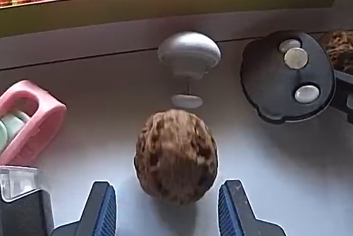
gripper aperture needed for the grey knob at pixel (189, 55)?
2 cm
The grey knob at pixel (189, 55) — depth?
15 cm
